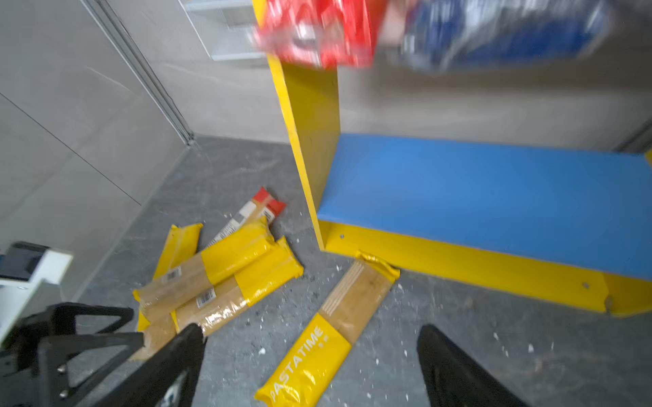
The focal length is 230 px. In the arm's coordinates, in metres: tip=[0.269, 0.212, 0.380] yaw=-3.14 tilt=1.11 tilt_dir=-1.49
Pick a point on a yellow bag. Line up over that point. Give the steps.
Yellow bag: at (306, 370)
Spot straight below the gripper: (343, 369)
Gap right in the image ≈ -0.057 m
Gap up in the image ≈ -0.002 m
Image right, in the arm's axes = (cos(yaw), sin(yaw)) = (cos(-3.14), sin(-3.14)) = (-1.000, -0.002)
Image up, in the arm's axes = (-sin(yaw), cos(yaw)) = (0.002, -1.000)
Move = gap right × image right + gap up × image up = -0.057 × (-1.000, -0.002) + (-0.002) × (0.002, -1.000) = (0.057, 0.002) m
Goal = tip + move = (0.269, 0.212) + (0.057, 0.002) = (0.326, 0.214) m
Length of the move = √(0.057² + 0.002²) = 0.057 m
Lined up already (within 0.02 m)? 0.057 ≥ 0.02, so no
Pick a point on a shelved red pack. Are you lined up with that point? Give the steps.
Shelved red pack: at (315, 33)
Spot straight below the gripper: (343, 369)
Gap right in the image ≈ 0.012 m, ignoring height (the point only appears left of the landing spot because of the viewpoint)
Gap up in the image ≈ 0.146 m
Image right, in the arm's axes = (cos(yaw), sin(yaw)) = (cos(-3.14), sin(-3.14)) = (-1.000, -0.002)
Image up, in the arm's axes = (-sin(yaw), cos(yaw)) = (0.002, -1.000)
Move = gap right × image right + gap up × image up = 0.012 × (-1.000, -0.002) + 0.146 × (0.002, -1.000) = (-0.012, -0.146) m
Goal = tip + move = (0.269, 0.212) + (-0.012, -0.146) = (0.257, 0.066) m
Length of the move = √((-0.012)² + (-0.146)²) = 0.146 m
Lined up (within 0.02 m)? 0.146 ≥ 0.02, so no
